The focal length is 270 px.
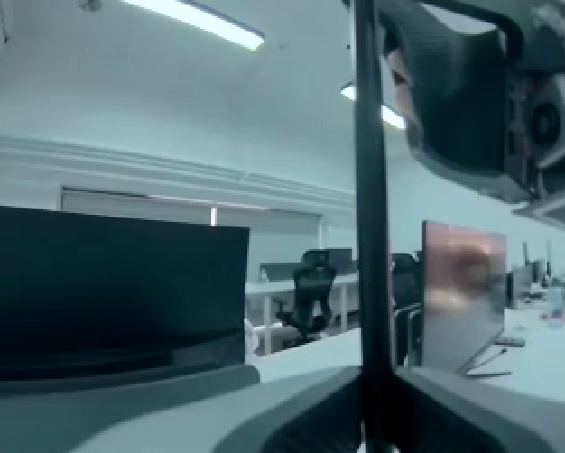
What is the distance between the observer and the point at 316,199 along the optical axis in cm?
410.8

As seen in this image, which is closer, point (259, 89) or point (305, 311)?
point (305, 311)

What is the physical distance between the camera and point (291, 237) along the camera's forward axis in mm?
4274

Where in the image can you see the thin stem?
(372,233)

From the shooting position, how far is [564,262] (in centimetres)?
205.2

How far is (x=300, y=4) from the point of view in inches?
88.78

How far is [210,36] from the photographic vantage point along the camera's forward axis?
2.681m

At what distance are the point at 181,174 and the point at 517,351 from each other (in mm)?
3219

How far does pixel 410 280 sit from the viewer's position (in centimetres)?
223.3

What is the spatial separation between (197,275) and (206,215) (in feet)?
10.512

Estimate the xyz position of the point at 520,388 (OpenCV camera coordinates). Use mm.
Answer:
(635, 471, 490)

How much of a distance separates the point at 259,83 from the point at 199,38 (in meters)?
0.955

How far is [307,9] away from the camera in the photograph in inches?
91.04

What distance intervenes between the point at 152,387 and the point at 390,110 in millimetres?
3458

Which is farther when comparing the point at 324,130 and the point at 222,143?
the point at 324,130

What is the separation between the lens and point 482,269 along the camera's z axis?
605 millimetres

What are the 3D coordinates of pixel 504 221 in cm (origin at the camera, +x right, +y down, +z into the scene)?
(283.7, -10.4, 274.6)

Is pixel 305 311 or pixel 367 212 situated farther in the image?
pixel 305 311
